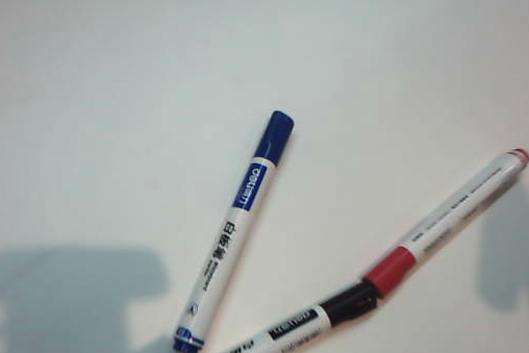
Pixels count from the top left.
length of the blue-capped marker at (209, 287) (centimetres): 14.2
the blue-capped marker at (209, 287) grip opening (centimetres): 1.4
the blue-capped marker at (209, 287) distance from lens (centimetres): 24.6
